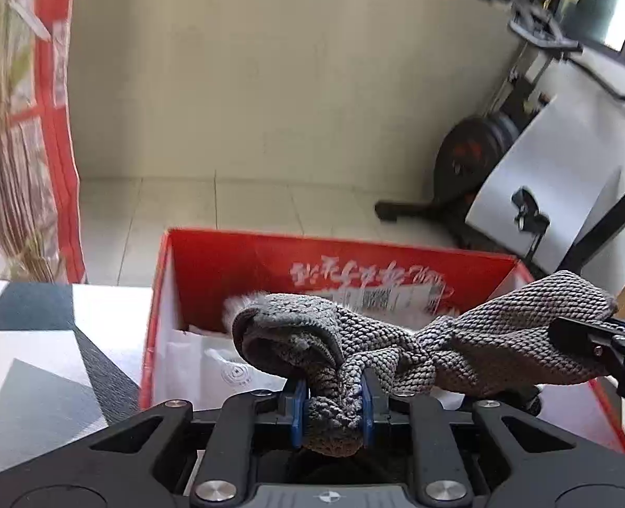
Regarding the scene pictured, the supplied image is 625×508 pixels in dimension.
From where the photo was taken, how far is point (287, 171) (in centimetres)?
162.2

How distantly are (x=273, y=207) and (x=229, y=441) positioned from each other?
1.45m

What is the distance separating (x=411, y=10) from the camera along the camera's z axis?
4.082 feet

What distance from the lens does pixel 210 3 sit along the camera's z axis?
3.629ft

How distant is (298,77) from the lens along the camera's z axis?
1.36 m

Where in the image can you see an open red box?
(166,306)

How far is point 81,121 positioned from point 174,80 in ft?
1.31

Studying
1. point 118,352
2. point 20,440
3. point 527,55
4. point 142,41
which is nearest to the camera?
point 20,440

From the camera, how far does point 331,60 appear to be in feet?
4.40

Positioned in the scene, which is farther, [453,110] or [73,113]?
[453,110]

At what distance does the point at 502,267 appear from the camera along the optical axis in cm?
33.4

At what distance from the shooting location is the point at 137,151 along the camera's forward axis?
1401 mm

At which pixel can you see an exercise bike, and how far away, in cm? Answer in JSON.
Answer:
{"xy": [495, 140], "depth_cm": 124.9}

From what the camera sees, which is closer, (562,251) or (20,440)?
(20,440)

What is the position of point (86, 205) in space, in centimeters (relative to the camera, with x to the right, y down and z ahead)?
(-85.3, -19.8, 129.3)

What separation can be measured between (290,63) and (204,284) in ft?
4.15

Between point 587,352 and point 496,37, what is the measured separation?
1.67 metres

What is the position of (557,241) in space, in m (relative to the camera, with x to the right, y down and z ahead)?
(0.710, -0.050, 0.975)

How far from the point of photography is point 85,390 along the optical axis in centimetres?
27.4

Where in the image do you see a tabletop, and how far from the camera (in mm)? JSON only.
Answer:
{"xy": [25, 349], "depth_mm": 283}
